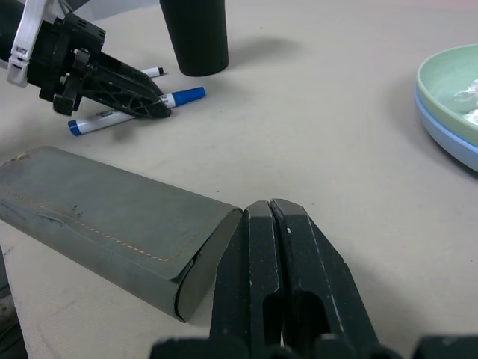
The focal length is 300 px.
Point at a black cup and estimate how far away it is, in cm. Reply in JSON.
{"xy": [195, 22], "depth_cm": 26.7}
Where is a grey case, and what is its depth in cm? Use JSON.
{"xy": [154, 237], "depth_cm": 11.7}
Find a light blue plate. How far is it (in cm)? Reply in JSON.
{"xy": [464, 151], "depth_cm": 14.5}
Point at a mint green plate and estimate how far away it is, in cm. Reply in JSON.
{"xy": [447, 72], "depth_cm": 20.6}
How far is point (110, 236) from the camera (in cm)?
12.1
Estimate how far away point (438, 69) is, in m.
0.20
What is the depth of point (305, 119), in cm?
22.0
